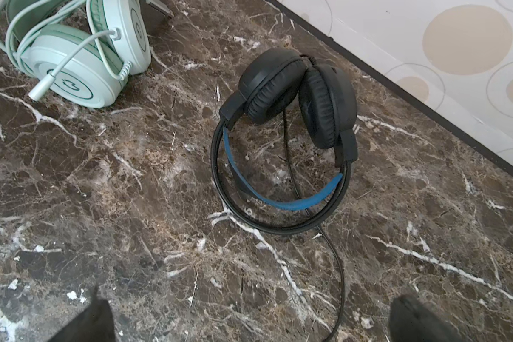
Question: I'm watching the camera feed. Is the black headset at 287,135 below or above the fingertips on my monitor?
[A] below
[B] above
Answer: [B]

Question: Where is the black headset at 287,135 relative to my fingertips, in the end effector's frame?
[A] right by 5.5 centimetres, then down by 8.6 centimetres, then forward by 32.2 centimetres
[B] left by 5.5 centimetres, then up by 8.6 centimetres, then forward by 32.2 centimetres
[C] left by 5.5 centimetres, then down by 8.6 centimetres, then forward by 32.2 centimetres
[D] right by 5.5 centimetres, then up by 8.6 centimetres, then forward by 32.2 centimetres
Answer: [A]

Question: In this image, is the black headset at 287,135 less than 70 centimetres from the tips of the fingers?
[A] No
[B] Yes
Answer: [B]

